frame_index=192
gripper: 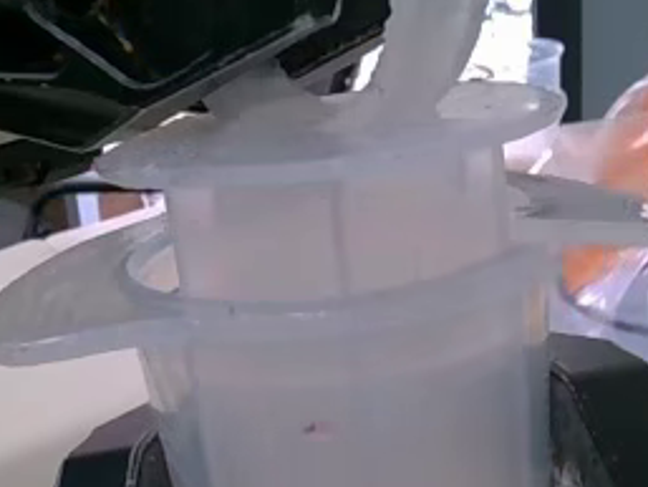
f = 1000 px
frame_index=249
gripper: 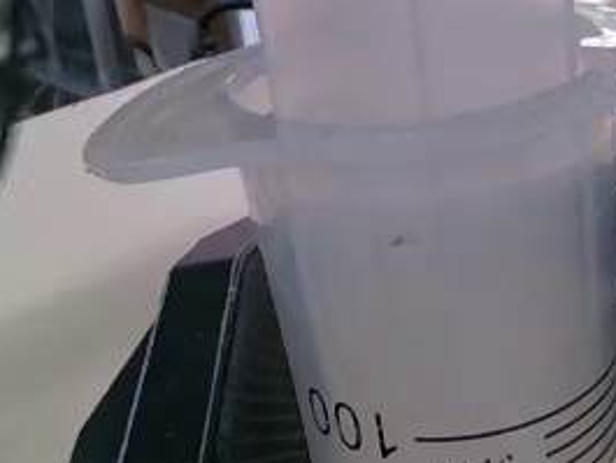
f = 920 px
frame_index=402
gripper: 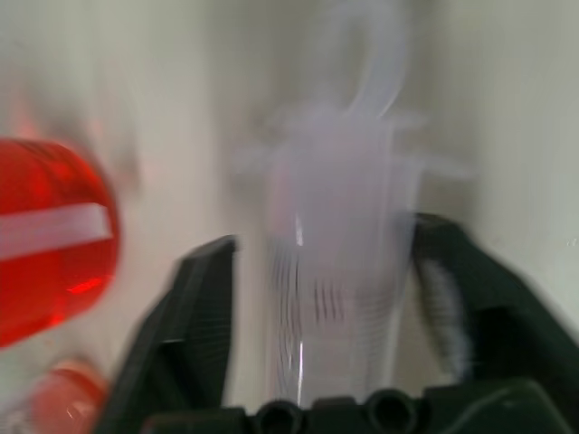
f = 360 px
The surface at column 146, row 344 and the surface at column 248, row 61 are 10 centimeters apart.
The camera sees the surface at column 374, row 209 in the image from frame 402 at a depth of 9 centimeters.
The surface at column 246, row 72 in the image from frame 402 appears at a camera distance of 12 centimeters.
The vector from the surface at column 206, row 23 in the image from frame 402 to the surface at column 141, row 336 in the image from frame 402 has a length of 11 centimeters.
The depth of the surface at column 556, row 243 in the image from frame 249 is 8 centimeters.
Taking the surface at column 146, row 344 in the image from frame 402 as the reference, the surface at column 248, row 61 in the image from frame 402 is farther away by 6 centimeters.
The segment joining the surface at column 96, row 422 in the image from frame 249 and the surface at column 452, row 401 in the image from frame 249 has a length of 3 centimeters.
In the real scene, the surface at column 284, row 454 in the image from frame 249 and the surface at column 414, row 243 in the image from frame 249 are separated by 2 centimeters, point to point.
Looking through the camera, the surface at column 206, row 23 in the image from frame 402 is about 13 centimeters away.
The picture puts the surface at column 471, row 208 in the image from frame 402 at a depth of 10 centimeters.
